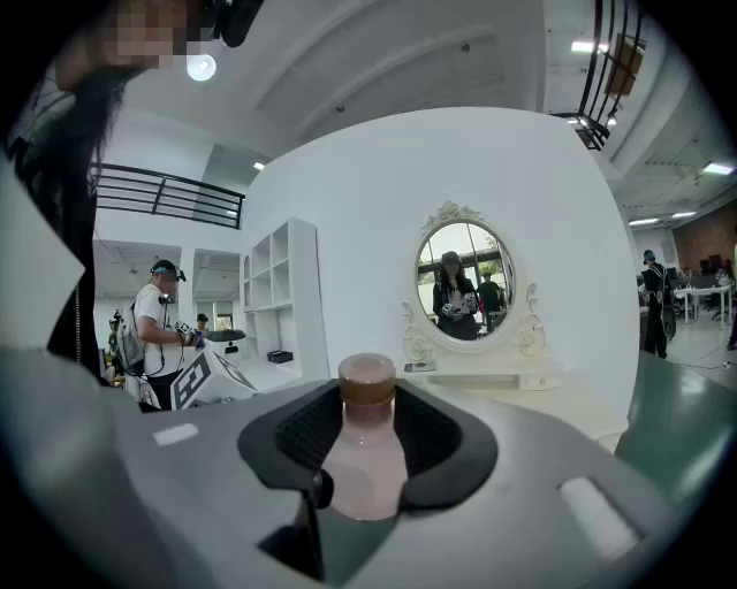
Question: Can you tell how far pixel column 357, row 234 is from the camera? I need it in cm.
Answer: roughly 110.9 cm

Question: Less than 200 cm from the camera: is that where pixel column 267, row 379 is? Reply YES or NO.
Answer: YES

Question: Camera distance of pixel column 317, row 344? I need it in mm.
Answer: roughly 1202 mm

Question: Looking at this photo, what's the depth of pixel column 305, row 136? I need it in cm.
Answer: roughly 292.4 cm

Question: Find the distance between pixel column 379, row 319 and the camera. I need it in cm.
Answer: roughly 100.5 cm

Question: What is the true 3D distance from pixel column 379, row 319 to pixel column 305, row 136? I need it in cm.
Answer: roughly 432.4 cm

